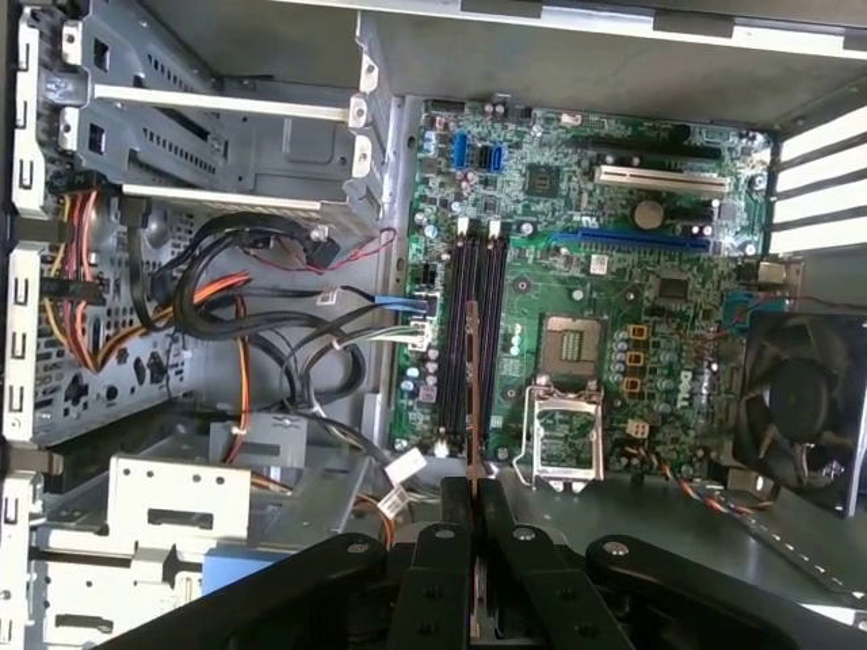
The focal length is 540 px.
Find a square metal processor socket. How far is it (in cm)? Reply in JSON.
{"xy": [571, 339], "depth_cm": 37.1}
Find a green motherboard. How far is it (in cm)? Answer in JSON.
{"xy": [627, 220], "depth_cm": 36.6}
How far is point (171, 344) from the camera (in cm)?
34.8
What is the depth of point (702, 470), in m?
0.38
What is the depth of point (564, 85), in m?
0.33
